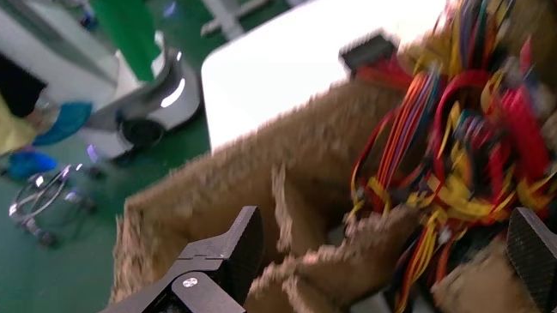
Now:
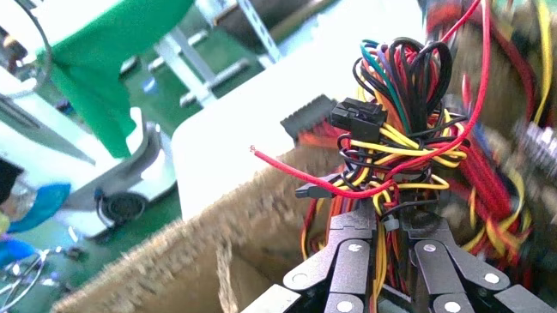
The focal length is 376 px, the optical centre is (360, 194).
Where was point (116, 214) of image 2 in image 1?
[135, 138]
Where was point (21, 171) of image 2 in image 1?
[44, 84]
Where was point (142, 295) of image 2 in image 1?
[199, 201]
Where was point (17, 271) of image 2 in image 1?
[40, 182]
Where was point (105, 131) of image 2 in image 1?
[129, 53]
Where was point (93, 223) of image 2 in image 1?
[112, 145]
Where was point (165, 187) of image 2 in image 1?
[182, 117]
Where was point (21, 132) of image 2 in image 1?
[45, 44]
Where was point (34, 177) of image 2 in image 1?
[58, 92]
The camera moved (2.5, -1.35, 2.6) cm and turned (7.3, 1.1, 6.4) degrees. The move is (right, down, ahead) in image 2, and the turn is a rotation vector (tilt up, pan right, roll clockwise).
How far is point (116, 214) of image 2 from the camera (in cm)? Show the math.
Same point in image 1: (135, 138)
Lens distortion: small
With the camera's turn undone = (135, 138) rotated by (-7.3, -1.1, -6.4) degrees = (124, 212)
Parallax in x = 124 − 116 = 8 px, too small to triangulate
Depth ≈ 186.9 cm
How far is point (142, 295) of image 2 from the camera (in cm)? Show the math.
Same point in image 1: (199, 201)
Lens distortion: small
With the camera's turn undone = (199, 201) rotated by (-7.3, -1.1, -6.4) degrees = (193, 268)
Parallax in x = 193 − 142 = 51 px
Pixels from centre = 193 − 360 = -167 px
Depth = (focal length × move right − pixels from centre × move ahead) / parallax = (376 × 2.5 − (-167) × 2.6) / 51 = (940 − (-434.2)) / 51 = 1374.2 / 51 = 26.9 cm
